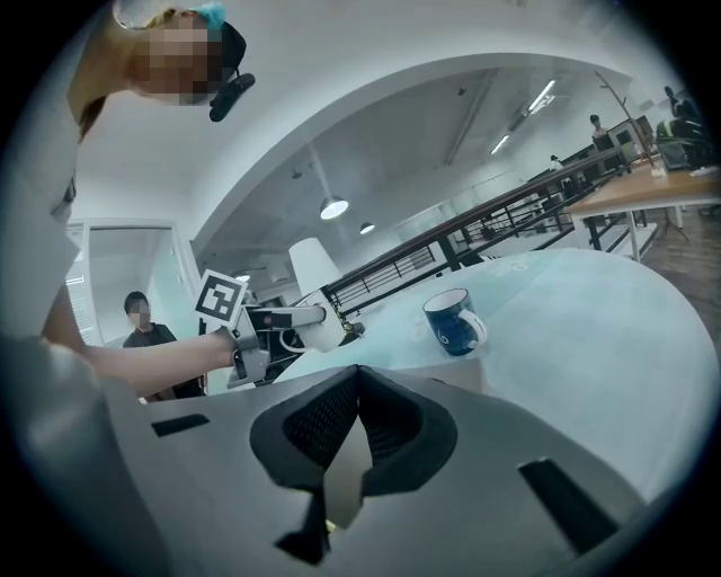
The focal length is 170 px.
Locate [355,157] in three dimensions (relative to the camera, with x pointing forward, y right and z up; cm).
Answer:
(321.3, -13.5, 281.0)

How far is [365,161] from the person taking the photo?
348.0cm

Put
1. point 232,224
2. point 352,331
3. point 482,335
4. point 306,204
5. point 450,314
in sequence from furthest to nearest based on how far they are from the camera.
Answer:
point 306,204
point 232,224
point 352,331
point 450,314
point 482,335

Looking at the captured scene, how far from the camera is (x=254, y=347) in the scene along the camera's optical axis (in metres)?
0.199

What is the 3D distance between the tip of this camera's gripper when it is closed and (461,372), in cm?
12.8

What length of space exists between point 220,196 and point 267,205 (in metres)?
2.399

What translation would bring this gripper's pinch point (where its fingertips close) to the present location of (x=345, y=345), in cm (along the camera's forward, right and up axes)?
(43.8, -4.7, -14.4)

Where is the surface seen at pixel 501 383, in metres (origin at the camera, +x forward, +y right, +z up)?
(0.151, 0.165, -0.115)

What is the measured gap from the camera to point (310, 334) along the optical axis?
255 mm

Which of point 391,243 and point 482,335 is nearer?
point 482,335

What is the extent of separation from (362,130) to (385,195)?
109.24 inches

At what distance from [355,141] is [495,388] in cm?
395.0

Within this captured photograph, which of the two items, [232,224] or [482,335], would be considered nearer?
[482,335]

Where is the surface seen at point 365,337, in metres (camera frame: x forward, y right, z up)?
(0.523, 0.012, -0.163)

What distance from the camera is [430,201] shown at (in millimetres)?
5088

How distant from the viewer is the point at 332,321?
267mm

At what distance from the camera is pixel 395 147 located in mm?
3352

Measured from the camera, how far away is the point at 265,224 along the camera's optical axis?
12.514 feet

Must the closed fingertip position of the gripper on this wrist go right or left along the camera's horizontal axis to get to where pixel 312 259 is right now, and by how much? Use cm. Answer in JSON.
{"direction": "left", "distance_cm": 15.3}

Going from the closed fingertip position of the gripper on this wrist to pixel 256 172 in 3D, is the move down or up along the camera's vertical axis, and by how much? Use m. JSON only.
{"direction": "up", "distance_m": 0.995}

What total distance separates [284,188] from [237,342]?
3831 millimetres

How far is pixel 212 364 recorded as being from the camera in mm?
178

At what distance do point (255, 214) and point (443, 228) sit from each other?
3913mm

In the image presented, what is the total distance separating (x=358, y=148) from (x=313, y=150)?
39.18 inches

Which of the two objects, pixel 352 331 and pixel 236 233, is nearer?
pixel 352 331

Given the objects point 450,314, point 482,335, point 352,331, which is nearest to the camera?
point 482,335

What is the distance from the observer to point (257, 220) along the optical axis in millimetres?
3496
